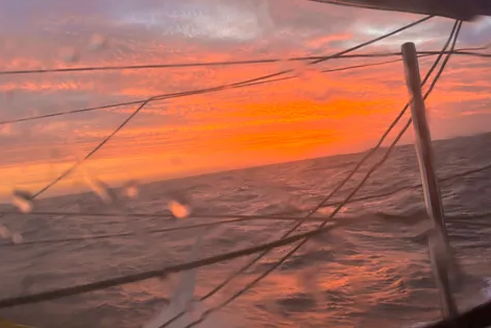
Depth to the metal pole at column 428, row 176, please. 1.60 metres.
